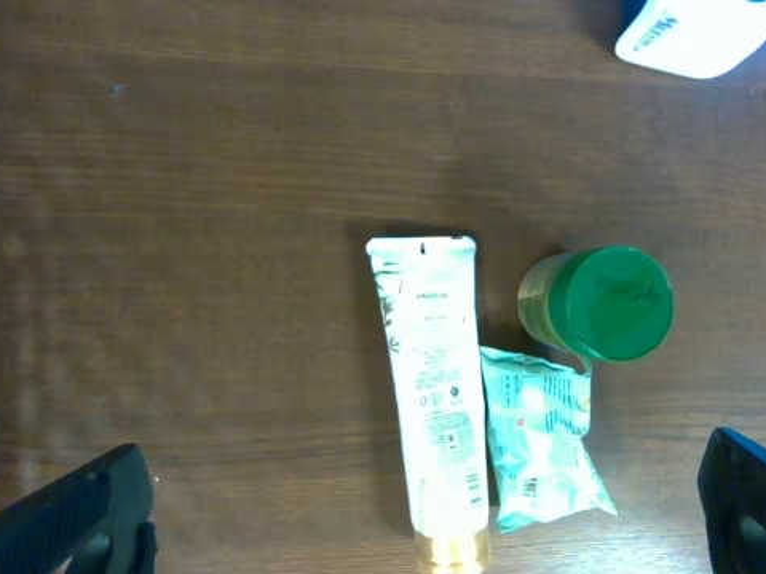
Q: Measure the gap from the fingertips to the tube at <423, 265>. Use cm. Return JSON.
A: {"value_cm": 25.0}
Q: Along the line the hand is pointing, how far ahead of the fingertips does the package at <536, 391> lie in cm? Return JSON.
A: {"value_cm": 19.9}
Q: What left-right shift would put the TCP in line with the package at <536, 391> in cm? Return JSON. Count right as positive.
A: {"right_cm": 7.9}
